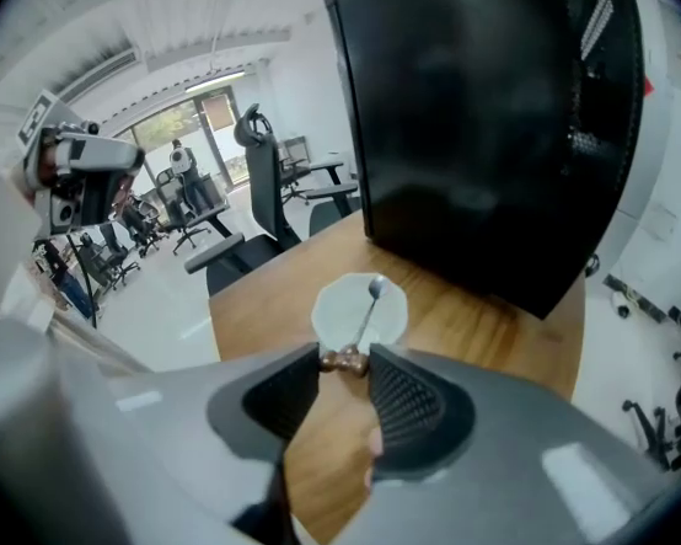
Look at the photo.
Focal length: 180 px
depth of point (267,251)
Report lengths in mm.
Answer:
Approx. 997 millimeters
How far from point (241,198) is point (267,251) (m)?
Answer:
Approx. 3.588 meters
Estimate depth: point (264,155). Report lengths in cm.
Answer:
Approx. 63.1 centimeters
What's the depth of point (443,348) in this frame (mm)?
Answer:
Approx. 225 millimeters
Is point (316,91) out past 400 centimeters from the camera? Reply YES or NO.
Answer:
NO
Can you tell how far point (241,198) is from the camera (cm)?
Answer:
Approx. 368.1 centimeters
